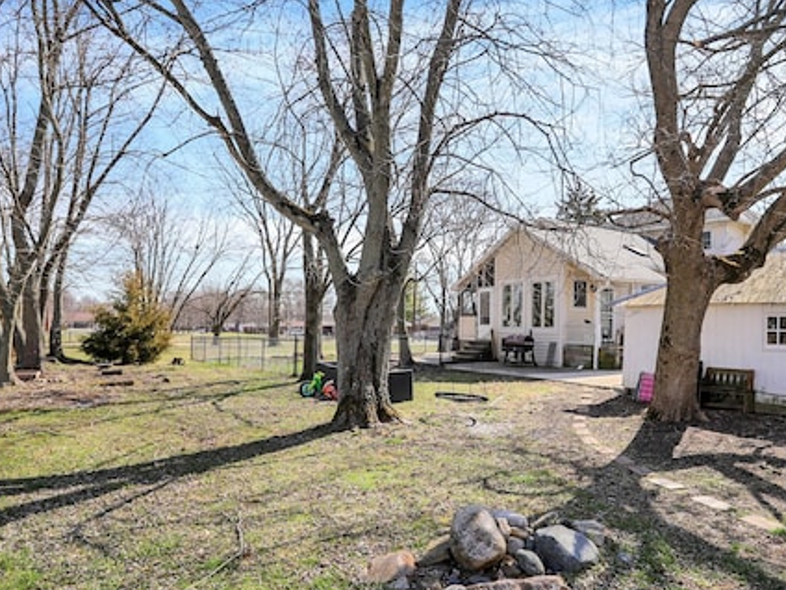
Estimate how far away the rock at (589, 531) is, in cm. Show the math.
Opposite edges: (572, 521), (604, 546)
Physical span ≈ 28.0 cm
Span in the image = sqrt((604 - 572)^2 + (546 - 521)^2) = 41 px
Focal length ≈ 600 px
Distance = focal length * physical span / span in the image = 600 * 28.0 / 41 = 409.8 cm
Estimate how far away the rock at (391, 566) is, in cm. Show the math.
Opposite edges: (366, 576), (416, 560)
Physical span ≈ 30.4 cm
Span in the image = sqrt((416 - 366)^2 + (576 - 560)^2) = 52 px
Distance = focal length * physical span / span in the image = 600 * 30.4 / 52 = 350.8 cm
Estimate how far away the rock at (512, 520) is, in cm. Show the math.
Opposite edges: (493, 516), (530, 523)
Physical span ≈ 24.9 cm
Span in the image = sqrt((530 - 493)^2 + (523 - 516)^2) = 38 px
Distance = focal length * physical span / span in the image = 600 * 24.9 / 38 = 393.2 cm
